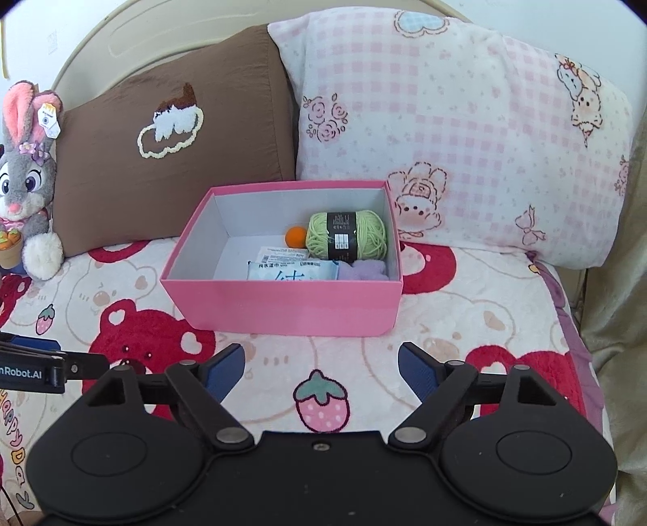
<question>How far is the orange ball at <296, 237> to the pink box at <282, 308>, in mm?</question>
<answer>165 mm</answer>
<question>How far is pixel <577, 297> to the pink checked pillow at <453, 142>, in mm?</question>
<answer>585 mm</answer>
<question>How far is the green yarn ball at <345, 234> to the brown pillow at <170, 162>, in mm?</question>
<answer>324 mm</answer>
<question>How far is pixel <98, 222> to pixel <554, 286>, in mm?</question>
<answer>887 mm</answer>
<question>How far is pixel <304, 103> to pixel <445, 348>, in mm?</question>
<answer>408 mm</answer>
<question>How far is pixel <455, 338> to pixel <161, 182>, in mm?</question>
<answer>529 mm</answer>
